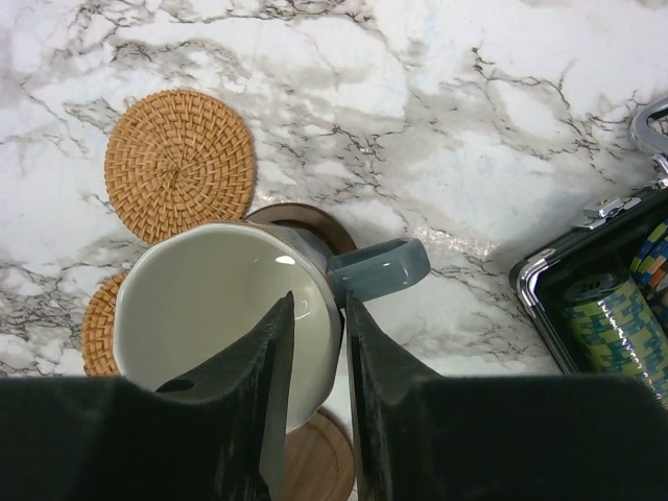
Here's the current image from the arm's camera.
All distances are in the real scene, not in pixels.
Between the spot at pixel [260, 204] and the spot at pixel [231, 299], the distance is 8 cm.
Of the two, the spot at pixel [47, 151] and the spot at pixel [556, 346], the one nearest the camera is the spot at pixel [556, 346].
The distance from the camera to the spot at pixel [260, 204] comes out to 26 cm.
